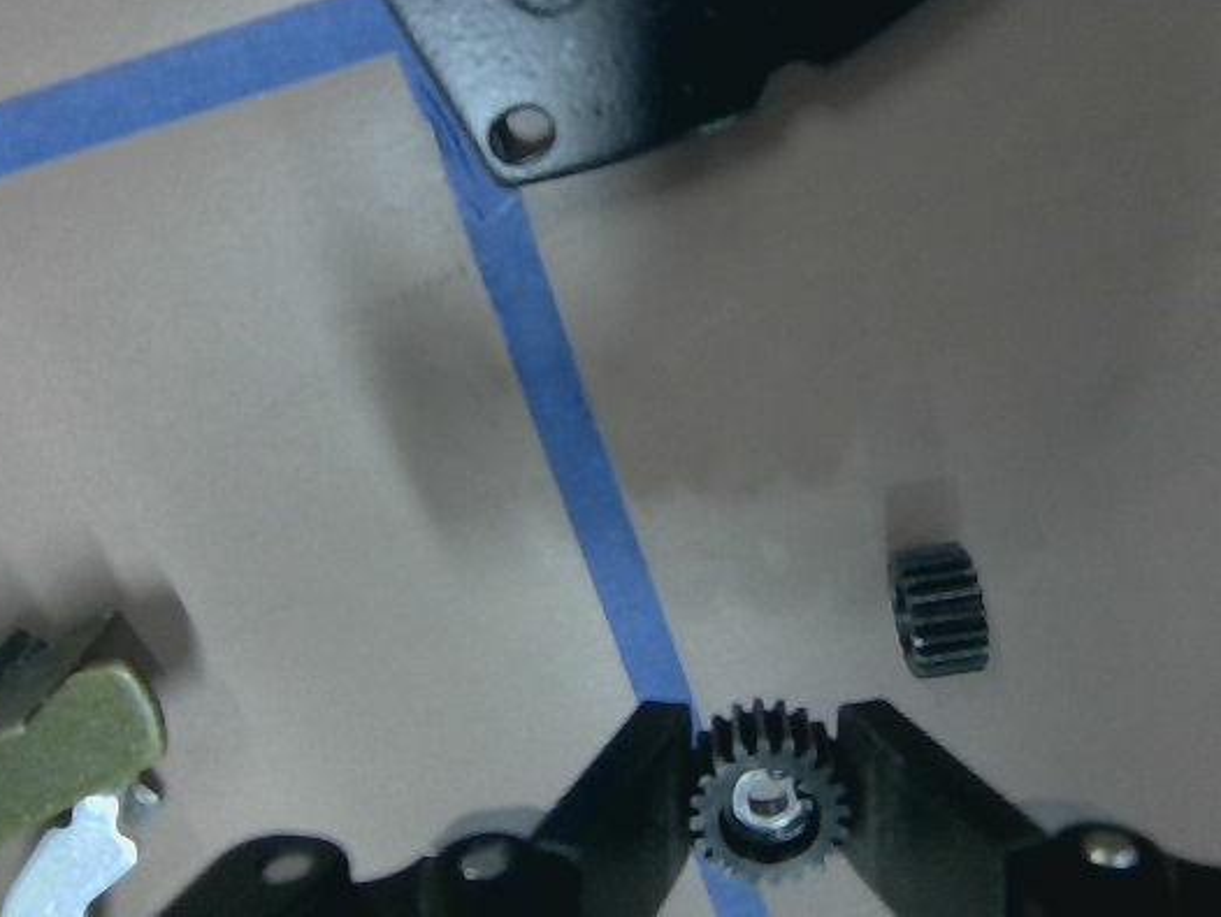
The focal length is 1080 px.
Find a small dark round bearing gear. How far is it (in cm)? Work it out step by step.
Position in the image: (936, 586)
Edge pixels: (932, 547), (948, 674)
Size in the image = √((948 − 932)² + (674 − 547)²) = 128 px
Physical size ≈ 2.1 cm
Depth = focal length × physical size ÷ size in the image = 1080 × 2.1 ÷ 128 = 17.7 cm
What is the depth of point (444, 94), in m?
0.153
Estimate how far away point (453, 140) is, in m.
0.164
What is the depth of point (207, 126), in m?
0.162
